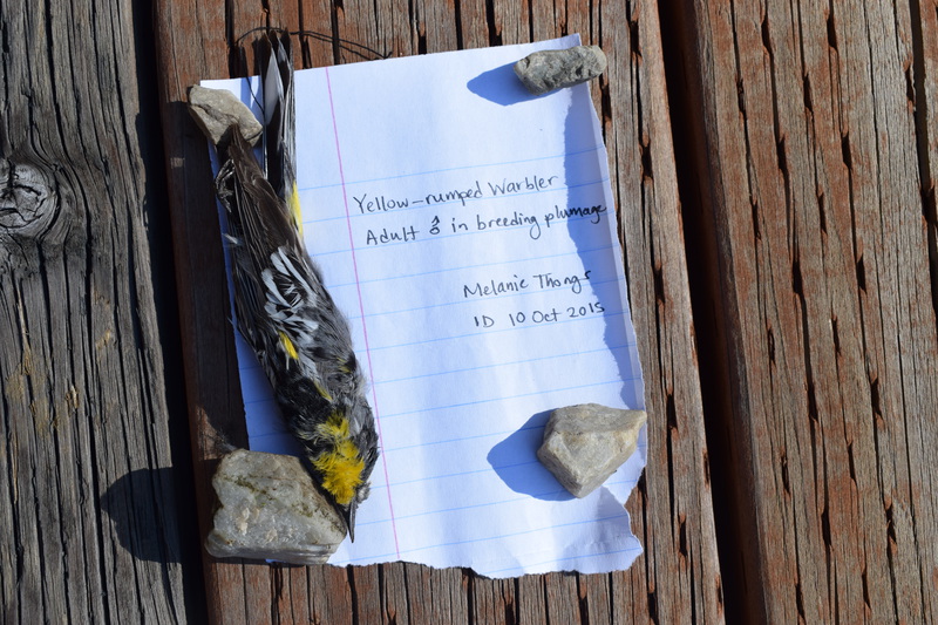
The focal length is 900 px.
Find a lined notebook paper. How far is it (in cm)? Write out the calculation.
Location: (468, 303)
Endpoints: (426, 59), (515, 575)
Apparent size = √((515 − 426)² + (575 − 59)²) = 524 px
Physical size ≈ 14.4 cm
Depth = focal length × physical size ÷ apparent size = 900 × 14.4 ÷ 524 = 24.7 cm
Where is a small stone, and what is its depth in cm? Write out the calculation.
Location: (271, 511)
Endpoints: (212, 482), (338, 544)
Apparent size = √((338 − 212)² + (544 − 482)²) = 140 px
Physical size ≈ 3.6 cm
Depth = focal length × physical size ÷ apparent size = 900 × 3.6 ÷ 140 = 23.1 cm
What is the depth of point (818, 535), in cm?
24.6
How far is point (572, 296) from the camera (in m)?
0.249
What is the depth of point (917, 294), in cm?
25.3
